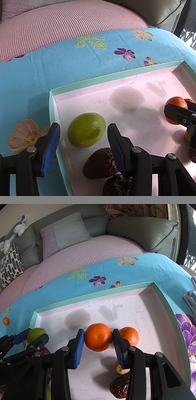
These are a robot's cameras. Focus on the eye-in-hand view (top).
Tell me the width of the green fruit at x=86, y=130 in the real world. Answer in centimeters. roughly 4.5 centimetres
